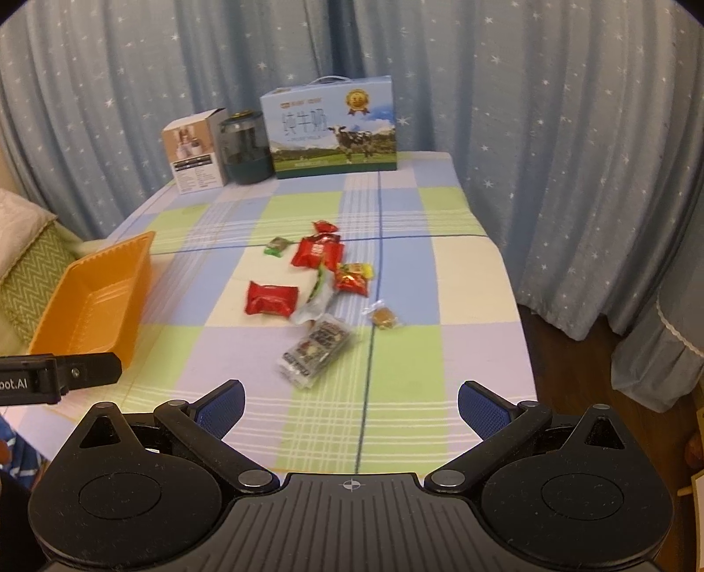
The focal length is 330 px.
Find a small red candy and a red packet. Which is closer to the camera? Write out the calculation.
Small red candy: pixel (277, 300), depth ≈ 38.8 cm
Red packet: pixel (311, 253), depth ≈ 44.7 cm
Compare the depths: 38.8 < 44.7
Closer to the camera: small red candy
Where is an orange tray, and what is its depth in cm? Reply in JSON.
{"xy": [93, 310], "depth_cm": 45.0}
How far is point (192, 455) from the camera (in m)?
0.063
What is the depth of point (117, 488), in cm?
4.4
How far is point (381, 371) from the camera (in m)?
0.332
